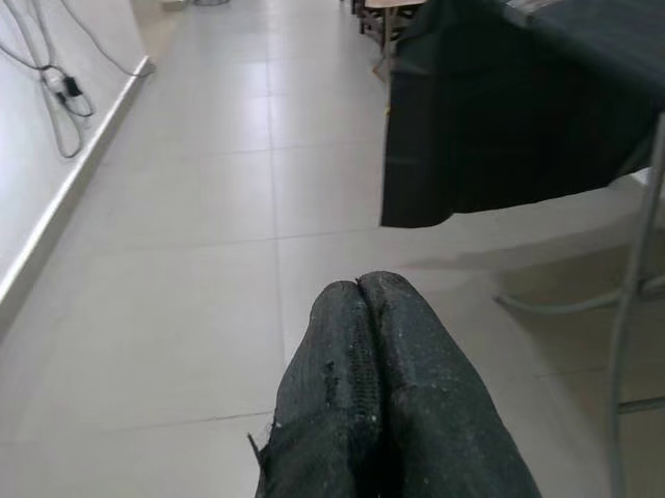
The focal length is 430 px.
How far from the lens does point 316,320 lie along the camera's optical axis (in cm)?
8.1

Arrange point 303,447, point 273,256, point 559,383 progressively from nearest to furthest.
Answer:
1. point 303,447
2. point 559,383
3. point 273,256

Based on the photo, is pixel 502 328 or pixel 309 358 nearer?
pixel 309 358

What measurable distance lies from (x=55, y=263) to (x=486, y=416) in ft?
4.382

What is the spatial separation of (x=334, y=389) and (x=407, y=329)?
0.017m

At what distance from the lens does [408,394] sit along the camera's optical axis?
6.2 cm

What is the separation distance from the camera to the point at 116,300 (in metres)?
1.051

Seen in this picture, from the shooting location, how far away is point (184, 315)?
1015 millimetres

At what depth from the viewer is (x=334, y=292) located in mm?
86

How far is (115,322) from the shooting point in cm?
100.5

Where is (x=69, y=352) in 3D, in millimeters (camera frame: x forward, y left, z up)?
(953, 610, -230)

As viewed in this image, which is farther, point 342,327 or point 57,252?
point 57,252

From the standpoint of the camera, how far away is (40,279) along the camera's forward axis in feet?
3.594

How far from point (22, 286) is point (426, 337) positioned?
1272mm

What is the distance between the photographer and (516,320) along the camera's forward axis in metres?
1.008

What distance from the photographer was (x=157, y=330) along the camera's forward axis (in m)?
0.987

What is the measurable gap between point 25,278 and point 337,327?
1.273 metres

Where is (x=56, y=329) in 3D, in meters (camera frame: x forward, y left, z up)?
(0.993, 0.665, -0.186)

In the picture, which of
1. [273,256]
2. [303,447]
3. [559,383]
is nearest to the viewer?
[303,447]

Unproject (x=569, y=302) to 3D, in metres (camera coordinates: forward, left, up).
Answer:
(1.054, -0.575, -0.130)

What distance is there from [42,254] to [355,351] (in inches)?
52.67

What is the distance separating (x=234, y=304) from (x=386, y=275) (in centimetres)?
99.5
